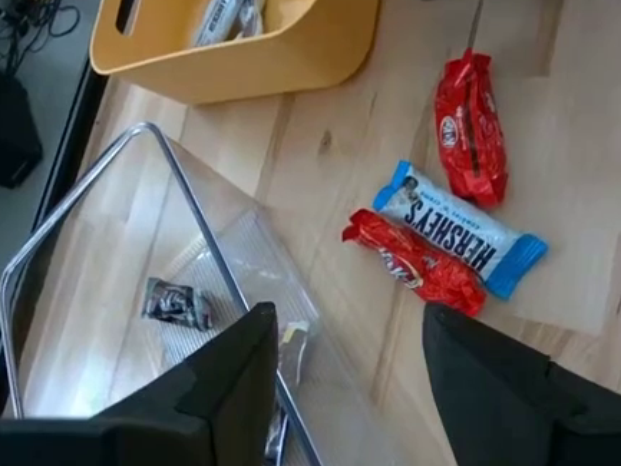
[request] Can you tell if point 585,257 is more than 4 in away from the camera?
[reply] yes
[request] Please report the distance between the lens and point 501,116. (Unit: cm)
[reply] 25.2 cm
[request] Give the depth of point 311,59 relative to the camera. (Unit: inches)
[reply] 10.8 in
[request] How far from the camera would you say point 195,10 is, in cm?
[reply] 40.2 cm
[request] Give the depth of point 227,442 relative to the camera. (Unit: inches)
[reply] 2.5 in
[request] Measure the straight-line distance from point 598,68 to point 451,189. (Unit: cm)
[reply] 9.3 cm
